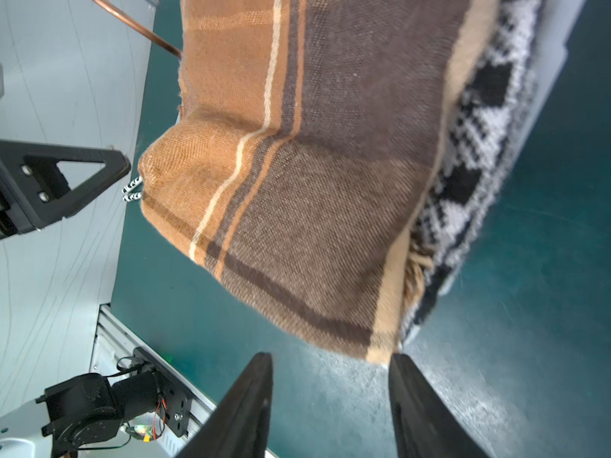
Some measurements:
**Question:** In this picture, how far from the camera is the spot at (606,305)? No need to be exact. Reply in plain English.
**Answer:** The scene depth at the spot at (606,305) is 7 in.

**Question:** Work out whether the spot at (503,121) or the spot at (44,190) is the more distant one. Reply in plain English.
**Answer:** Looking at the spot at (503,121) and the spot at (44,190), the one further back is the spot at (44,190).

**Question:** the depth at the spot at (487,399)? No need to be exact. Reply in plain English.
**Answer:** The camera sees the spot at (487,399) at a depth of 9 in.

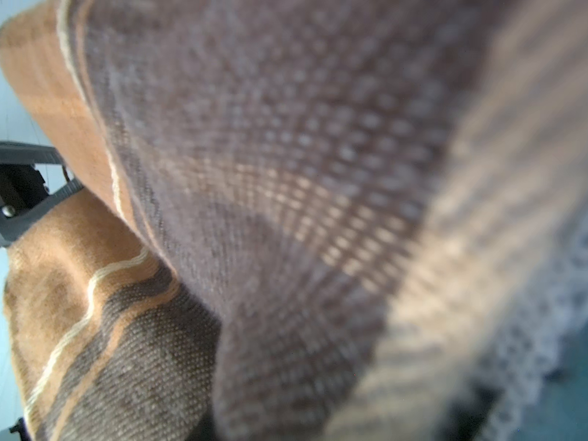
**Question:** In this picture, how far from the camera is the spot at (22,191)? No need to be exact. Reply in plain English.
**Answer:** The scene depth at the spot at (22,191) is 6 in.

**Question:** Work out whether the spot at (47,260) or the spot at (42,347) is the more distant one. Reply in plain English.
**Answer:** Looking at the spot at (47,260) and the spot at (42,347), the one further back is the spot at (47,260).

**Question:** the depth at the spot at (20,306)? No need to be exact. Reply in plain English.
**Answer:** The camera sees the spot at (20,306) at a depth of 6 in.

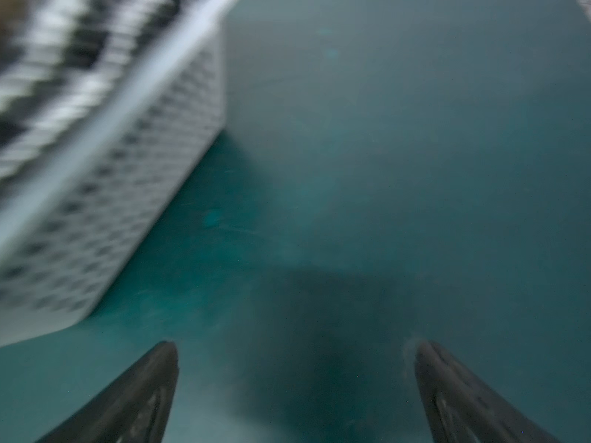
**Question:** In this picture, how far from the camera is the spot at (203,324)? No need to be exact. Reply in plain English.
**Answer:** The scene depth at the spot at (203,324) is 6 in.

**Question:** Work out whether the spot at (381,187) or the spot at (31,333) is the more distant one. Reply in plain English.
**Answer:** Looking at the spot at (381,187) and the spot at (31,333), the one further back is the spot at (381,187).

**Question:** the depth at the spot at (156,161)? No need to be exact. Reply in plain English.
**Answer:** The camera sees the spot at (156,161) at a depth of 6 in.

